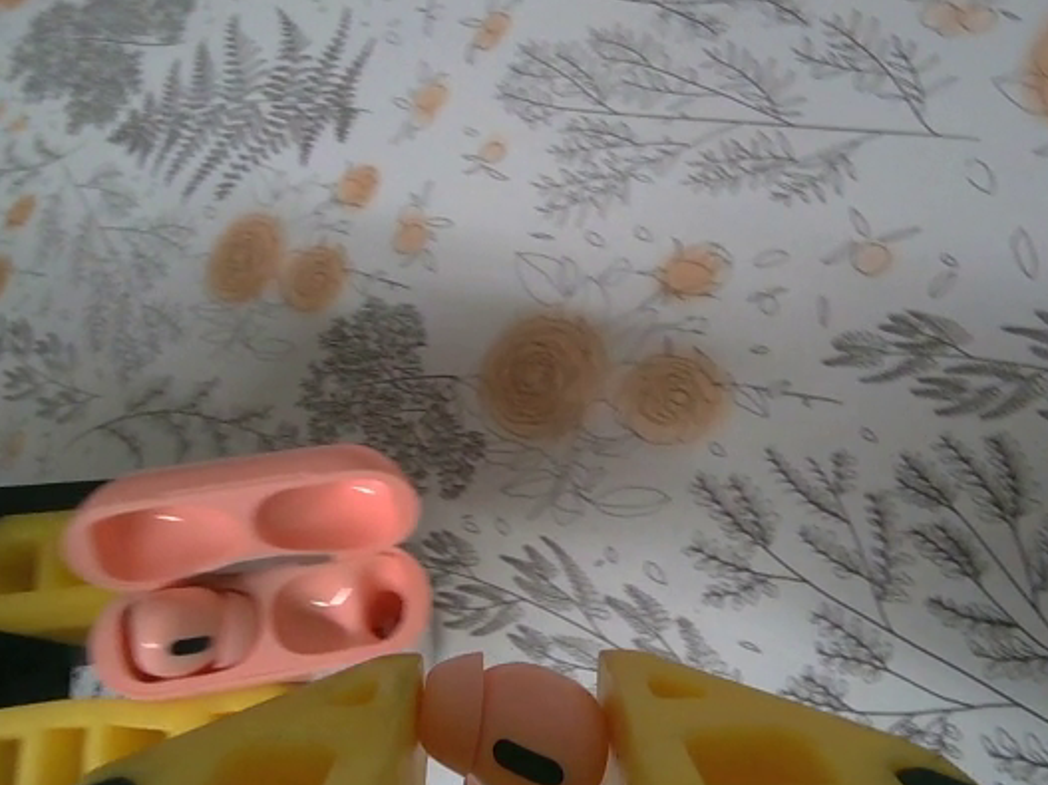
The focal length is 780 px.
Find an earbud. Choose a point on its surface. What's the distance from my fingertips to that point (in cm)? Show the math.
Where the fingertips would meet: pixel (512, 688), depth ≈ 9.3 cm
Earbud: pixel (518, 726), depth ≈ 8.1 cm
Forward = object depth − fingertip depth = 8.1 − 9.3 = -1.2 cm
Right of the fingertips ≈ 0.0 cm
Down from the fingertips ≈ -0.1 cm
Distance = √(forward² + right² + down²) = √((-1.2)² + 0.0² + (-0.1)²) = 1.2 cm
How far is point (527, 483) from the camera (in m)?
0.230
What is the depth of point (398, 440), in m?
0.255
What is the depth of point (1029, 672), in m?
0.165
